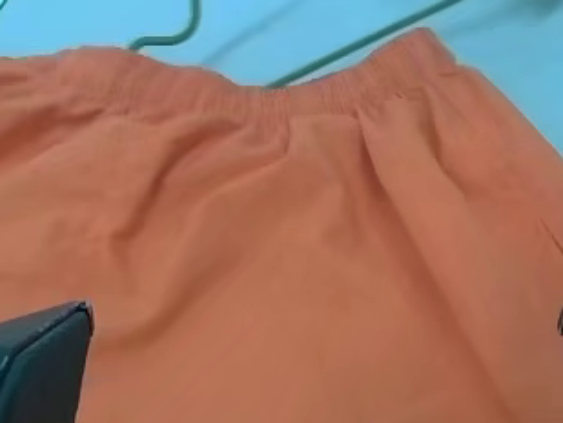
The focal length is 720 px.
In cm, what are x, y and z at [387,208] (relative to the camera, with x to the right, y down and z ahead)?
(4.1, -0.1, 28.2)

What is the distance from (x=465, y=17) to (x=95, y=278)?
247 millimetres

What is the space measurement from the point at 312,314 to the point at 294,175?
0.069 meters

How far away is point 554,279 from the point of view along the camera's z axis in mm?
242

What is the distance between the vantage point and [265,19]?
423 mm

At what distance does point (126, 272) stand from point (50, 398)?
193 millimetres

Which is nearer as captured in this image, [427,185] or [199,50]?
[427,185]

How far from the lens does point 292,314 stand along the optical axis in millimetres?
256

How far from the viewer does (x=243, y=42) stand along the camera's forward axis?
40.9 centimetres

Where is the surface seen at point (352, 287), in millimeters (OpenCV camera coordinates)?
(25, 28, 259)

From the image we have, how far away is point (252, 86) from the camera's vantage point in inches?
14.00

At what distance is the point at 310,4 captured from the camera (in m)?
0.427

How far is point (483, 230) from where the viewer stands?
0.861 ft

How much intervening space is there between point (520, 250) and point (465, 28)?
6.98 inches

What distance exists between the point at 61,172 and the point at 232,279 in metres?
0.100

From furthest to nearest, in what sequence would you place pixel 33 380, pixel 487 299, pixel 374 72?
pixel 374 72 → pixel 487 299 → pixel 33 380

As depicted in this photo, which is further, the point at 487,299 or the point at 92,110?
the point at 92,110

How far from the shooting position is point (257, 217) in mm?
288

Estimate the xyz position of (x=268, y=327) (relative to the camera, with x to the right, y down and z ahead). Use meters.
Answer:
(-0.005, 0.041, 0.253)

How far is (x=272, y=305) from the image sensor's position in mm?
259

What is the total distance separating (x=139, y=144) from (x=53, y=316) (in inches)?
9.23

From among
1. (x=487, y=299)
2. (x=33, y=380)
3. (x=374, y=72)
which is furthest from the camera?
(x=374, y=72)

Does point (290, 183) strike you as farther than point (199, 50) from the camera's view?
No
